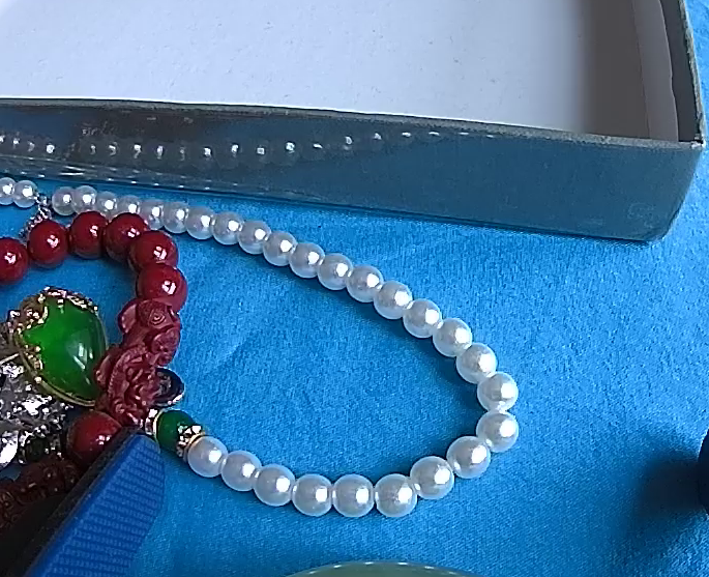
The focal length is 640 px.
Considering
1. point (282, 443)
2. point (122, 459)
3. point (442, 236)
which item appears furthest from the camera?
point (442, 236)

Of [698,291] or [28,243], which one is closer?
[698,291]

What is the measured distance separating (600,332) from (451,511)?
48mm

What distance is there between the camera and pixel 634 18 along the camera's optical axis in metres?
0.179

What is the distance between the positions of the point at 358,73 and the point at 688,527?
0.467ft

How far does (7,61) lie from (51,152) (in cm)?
9.0

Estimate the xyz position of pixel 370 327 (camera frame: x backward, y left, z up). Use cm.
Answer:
(-13.2, -0.3, -0.8)

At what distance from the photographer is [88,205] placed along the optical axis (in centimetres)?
15.5

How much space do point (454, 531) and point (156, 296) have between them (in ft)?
0.249

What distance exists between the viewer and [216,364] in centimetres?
13.2

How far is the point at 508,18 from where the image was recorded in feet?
0.603

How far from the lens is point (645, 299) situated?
12.8cm

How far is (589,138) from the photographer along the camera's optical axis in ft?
0.366

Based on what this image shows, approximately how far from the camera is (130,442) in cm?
10.5

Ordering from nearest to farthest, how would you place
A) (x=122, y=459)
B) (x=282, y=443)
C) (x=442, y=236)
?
(x=122, y=459) < (x=282, y=443) < (x=442, y=236)

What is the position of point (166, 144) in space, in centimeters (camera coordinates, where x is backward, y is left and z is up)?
(-14.1, 4.4, 3.3)

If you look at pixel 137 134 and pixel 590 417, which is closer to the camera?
pixel 590 417

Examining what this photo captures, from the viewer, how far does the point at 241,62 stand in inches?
7.26

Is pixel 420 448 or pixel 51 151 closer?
pixel 420 448

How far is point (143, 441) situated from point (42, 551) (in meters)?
0.035

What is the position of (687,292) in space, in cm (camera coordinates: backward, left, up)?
(-12.8, -7.3, -0.2)

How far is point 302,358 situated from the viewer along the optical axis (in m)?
0.130

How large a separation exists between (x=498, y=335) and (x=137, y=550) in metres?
0.084
